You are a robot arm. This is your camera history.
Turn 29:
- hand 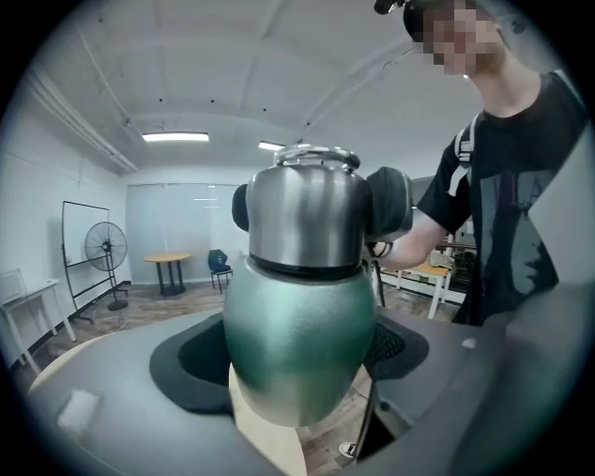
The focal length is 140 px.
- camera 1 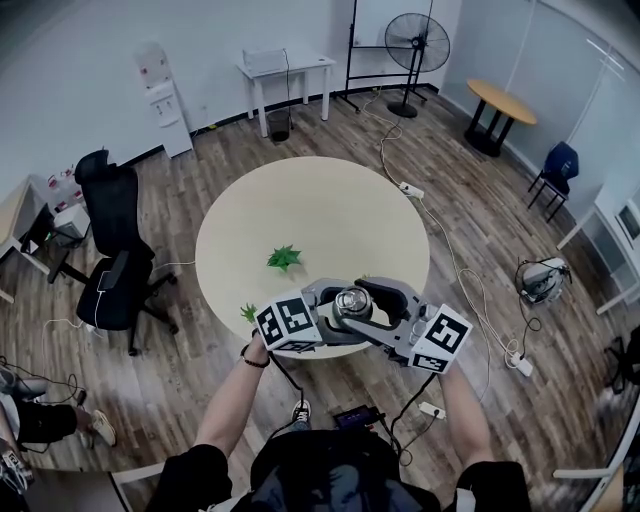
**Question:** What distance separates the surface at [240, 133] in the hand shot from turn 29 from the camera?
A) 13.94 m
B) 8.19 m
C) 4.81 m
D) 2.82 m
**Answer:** D)

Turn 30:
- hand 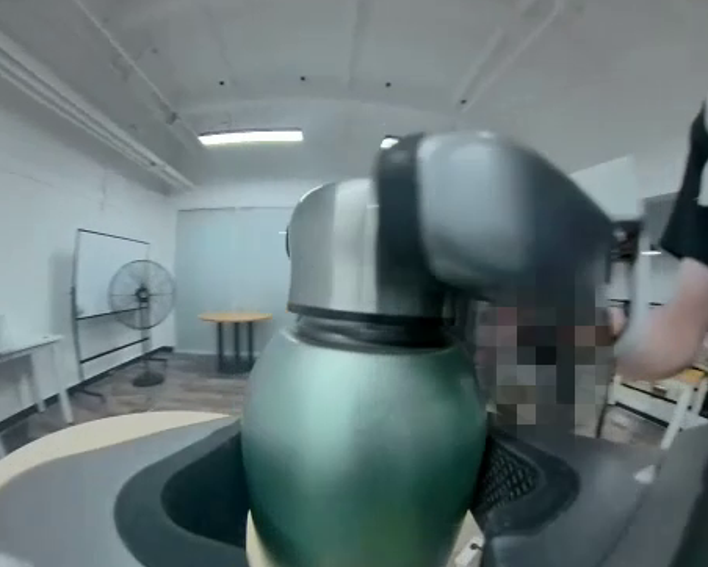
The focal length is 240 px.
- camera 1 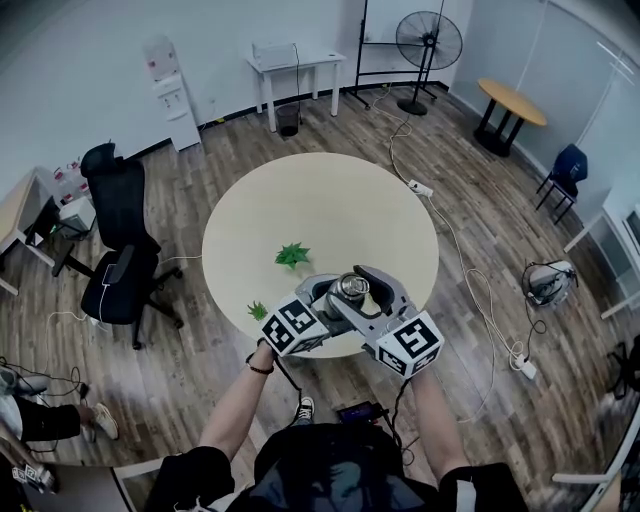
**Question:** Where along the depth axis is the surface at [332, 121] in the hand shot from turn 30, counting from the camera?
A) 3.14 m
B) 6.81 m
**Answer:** A)

